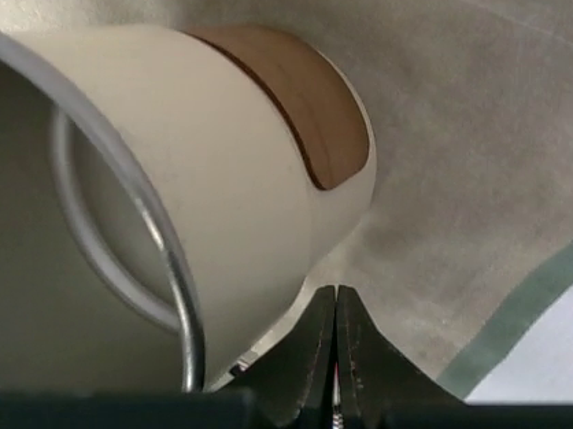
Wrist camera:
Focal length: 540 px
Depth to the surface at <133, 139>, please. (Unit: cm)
Maybe 8.1 cm.
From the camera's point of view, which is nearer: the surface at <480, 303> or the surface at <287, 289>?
the surface at <287, 289>
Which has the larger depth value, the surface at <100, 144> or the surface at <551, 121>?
The surface at <551, 121>, by depth.
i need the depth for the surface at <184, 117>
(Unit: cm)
9.1 cm, roughly.
